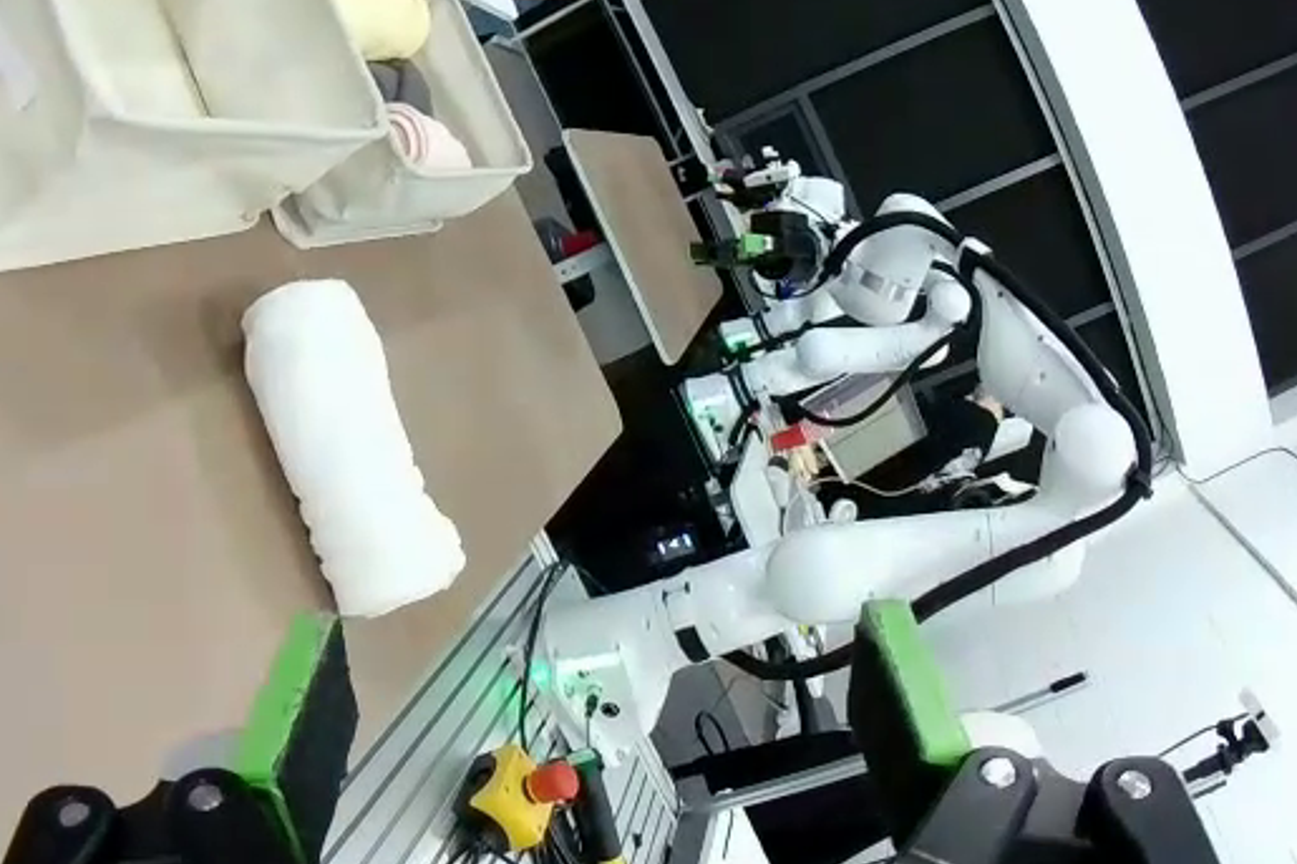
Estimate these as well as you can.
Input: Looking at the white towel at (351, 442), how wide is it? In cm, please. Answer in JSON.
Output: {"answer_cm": 7.8}
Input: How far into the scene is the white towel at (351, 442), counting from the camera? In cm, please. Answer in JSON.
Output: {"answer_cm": 51.9}
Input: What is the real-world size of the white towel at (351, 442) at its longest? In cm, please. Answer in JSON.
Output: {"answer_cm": 20.2}
